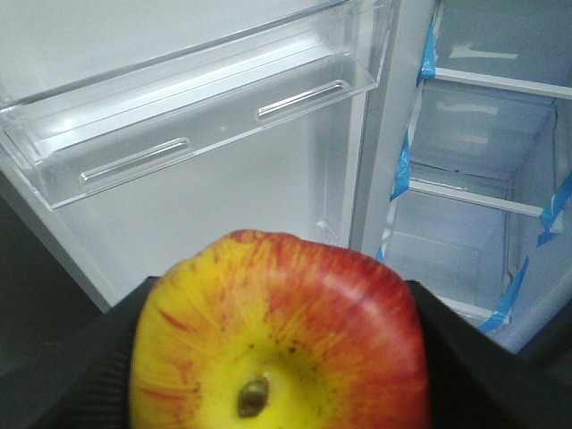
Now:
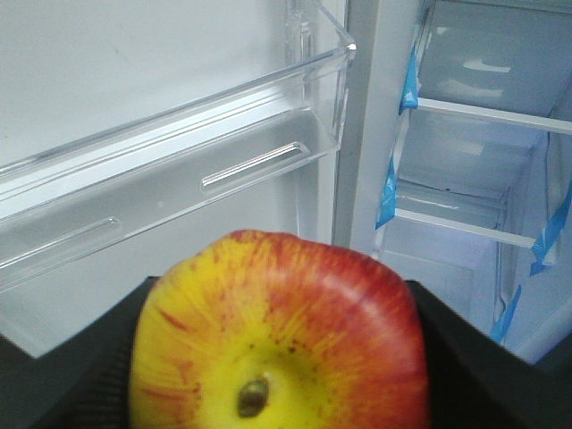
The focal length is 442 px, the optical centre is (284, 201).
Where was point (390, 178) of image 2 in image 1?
[404, 151]
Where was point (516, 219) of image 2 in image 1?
[523, 195]
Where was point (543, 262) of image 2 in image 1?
[551, 230]
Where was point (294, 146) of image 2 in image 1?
[336, 83]
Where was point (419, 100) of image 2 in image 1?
[436, 70]
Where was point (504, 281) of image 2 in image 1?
[512, 255]
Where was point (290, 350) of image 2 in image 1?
moved
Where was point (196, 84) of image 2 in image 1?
[250, 29]
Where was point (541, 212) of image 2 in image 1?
[548, 185]
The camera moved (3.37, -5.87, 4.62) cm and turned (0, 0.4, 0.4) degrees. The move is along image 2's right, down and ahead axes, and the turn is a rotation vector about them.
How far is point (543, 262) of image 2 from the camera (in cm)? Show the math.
Match in image 1: (551, 230)
Lens distortion: small
Without the rotation = (551, 230) rotated by (0, -0.4, -0.4) degrees = (547, 228)
Shift in y = 228 - 262 = -34 px
Pixels from centre = 228 - 201 = 27 px
Depth = (focal length * move down - pixels from centre * move ahead) / shift = (442 * (-5.87) - 27 * 4.62) / (-34) = (-2594.54 - 124.74) / (-34) = -2719.28 / (-34) = 80.0 cm
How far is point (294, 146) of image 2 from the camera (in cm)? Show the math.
Match in image 1: (336, 83)
Lens distortion: small
Without the rotation = (336, 83) rotated by (0, -0.4, -0.4) degrees = (332, 83)
Shift in y = 83 - 146 = -63 px
Pixels from centre = 83 - 201 = -118 px
Depth = (focal length * move down - pixels from centre * move ahead) / shift = (442 * (-5.87) - (-118) * 4.62) / (-63) = (-2594.54 - (-545.16)) / (-63) = -2049.38 / (-63) = 32.5 cm
